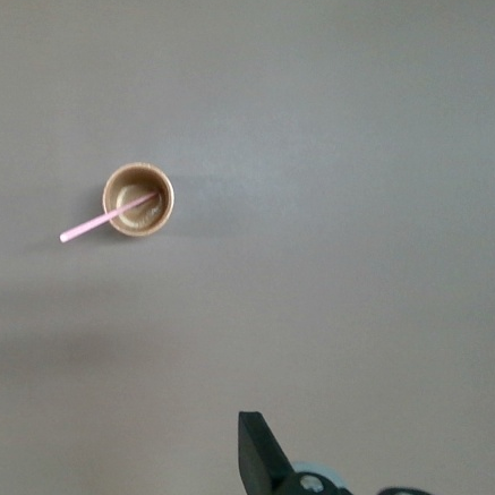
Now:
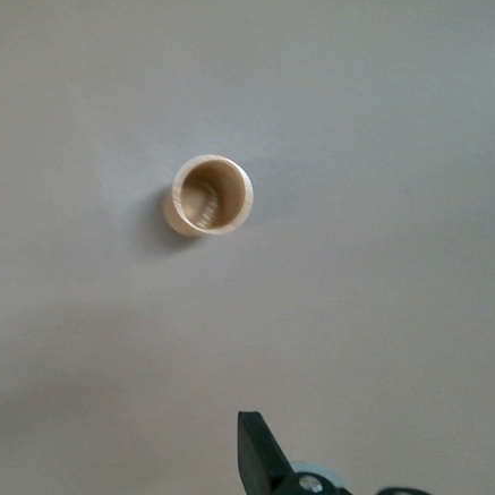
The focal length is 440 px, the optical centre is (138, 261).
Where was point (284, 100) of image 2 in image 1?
[249, 128]
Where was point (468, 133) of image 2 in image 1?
[417, 203]
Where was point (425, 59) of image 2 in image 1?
[395, 123]
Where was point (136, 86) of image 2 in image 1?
[113, 82]
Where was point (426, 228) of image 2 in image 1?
[352, 282]
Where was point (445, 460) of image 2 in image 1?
hidden
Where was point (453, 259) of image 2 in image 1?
[370, 318]
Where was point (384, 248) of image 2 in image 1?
[307, 290]
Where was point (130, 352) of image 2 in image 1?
[49, 321]
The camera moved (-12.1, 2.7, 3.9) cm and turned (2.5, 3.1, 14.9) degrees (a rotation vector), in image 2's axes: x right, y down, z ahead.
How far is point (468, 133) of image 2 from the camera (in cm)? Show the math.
In image 1: (417, 203)
Lens distortion: small
With the camera's turn undone = (417, 203) rotated by (-2.5, -3.1, -14.9) degrees = (362, 160)
Disparity in x = 362 - 468 = -106 px
Pixels from centre = 362 - 138 = 224 px
Depth = (focal length * move right - pixels from centre * move ahead) / disparity = (440 * (-12.1) - 224 * 3.9) / (-106) = (-5324 - 873.6) / (-106) = -6197.6 / (-106) = 58.5 cm
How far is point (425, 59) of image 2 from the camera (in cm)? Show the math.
In image 1: (395, 123)
Lens distortion: small
With the camera's turn undone = (395, 123) rotated by (-2.5, -3.1, -14.9) degrees = (321, 91)
Disparity in x = 321 - 425 = -104 px
Pixels from centre = 321 - 138 = 183 px
Depth = (focal length * move right - pixels from centre * move ahead) / disparity = (440 * (-12.1) - 183 * 3.9) / (-104) = (-5324 - 713.7) / (-104) = -6037.7 / (-104) = 58.1 cm
